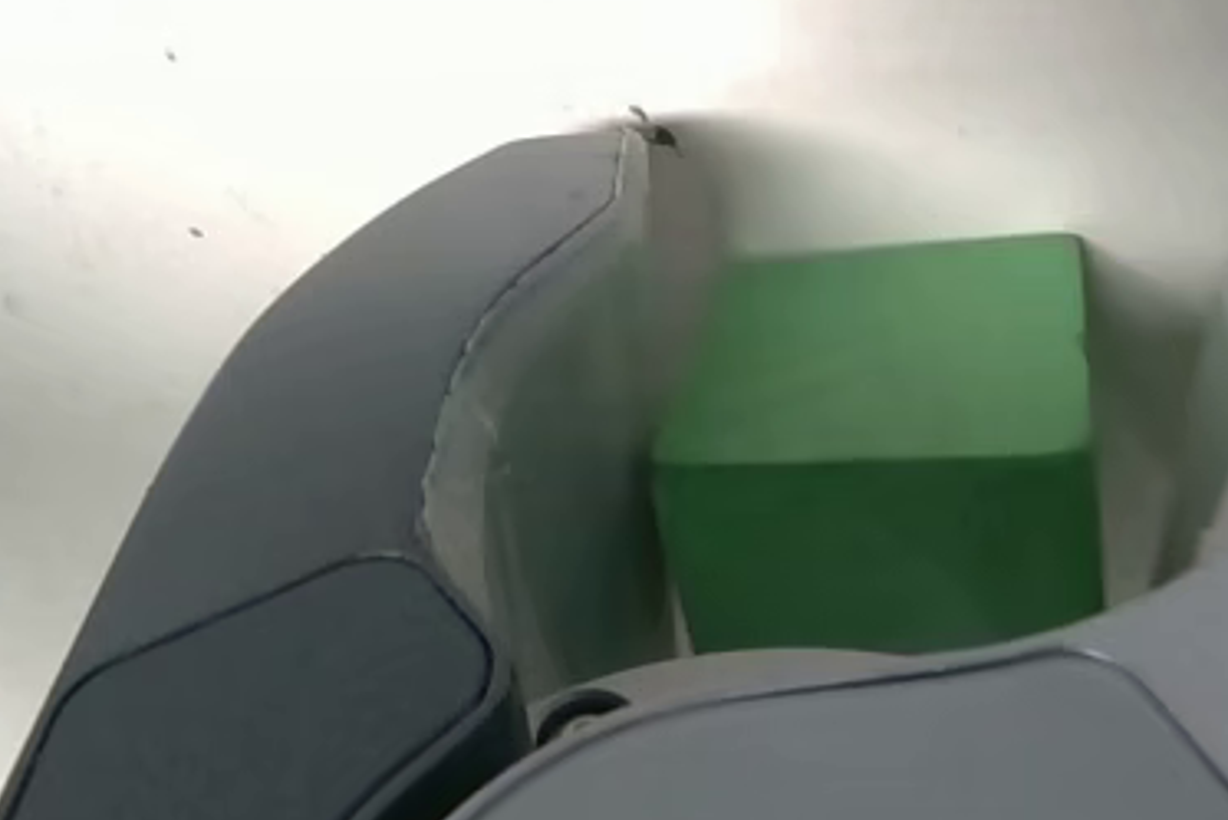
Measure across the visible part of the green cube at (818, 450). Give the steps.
Real span ~ 3.9 cm
Edges: (655, 459), (1096, 436)
Span in the image = sqrt((1096 - 655)**2 + (459 - 436)**2) = 442 px
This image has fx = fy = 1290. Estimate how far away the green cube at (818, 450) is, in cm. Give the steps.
Depth = focal length * real span / span in the image = 1290 * 3.9 / 442 = 11.4 cm
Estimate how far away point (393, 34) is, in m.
0.148
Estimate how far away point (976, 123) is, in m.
0.135
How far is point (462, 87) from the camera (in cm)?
14.9
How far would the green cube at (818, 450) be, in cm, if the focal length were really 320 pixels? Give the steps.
Depth = focal length * real span / span in the image = 320 * 3.9 / 442 = 2.8 cm
